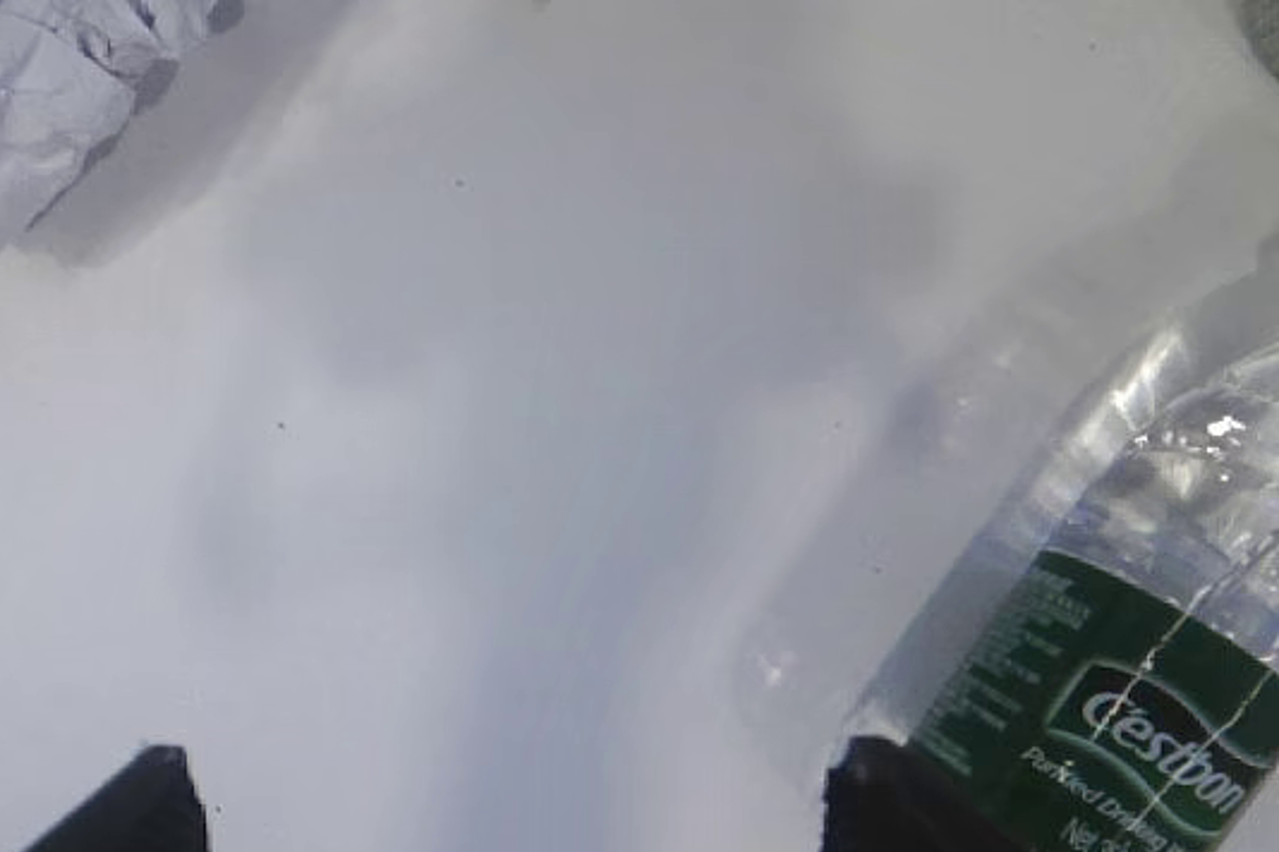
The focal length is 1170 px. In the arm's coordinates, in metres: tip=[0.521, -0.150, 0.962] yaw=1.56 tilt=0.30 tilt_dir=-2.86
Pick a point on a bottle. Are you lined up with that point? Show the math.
Bottle: pixel (1105, 719)
Spot straight below the gripper: (553, 539)
Error right in the image ≈ 0.107 m
Error up in the image ≈ -0.026 m
Image right, in the arm's axes = (cos(yaw), sin(yaw)) = (cos(1.56), sin(1.56)) = (0.011, 1.000)
Image up, in the arm's axes = (-sin(yaw), cos(yaw)) = (-1.000, 0.011)
Move = error right * image right + error up * image up = 0.107 * (0.011, 1.000) + (-0.026) * (-1.000, 0.011) = (0.027, 0.107) m
New position = tip + move = (0.521, -0.150) + (0.027, 0.107) = (0.548, -0.043) m
Distance to move = sqrt(0.027^2 + 0.107^2) = 0.110 m
Lined up (within 0.02 m)? 0.110 >= 0.02, so no
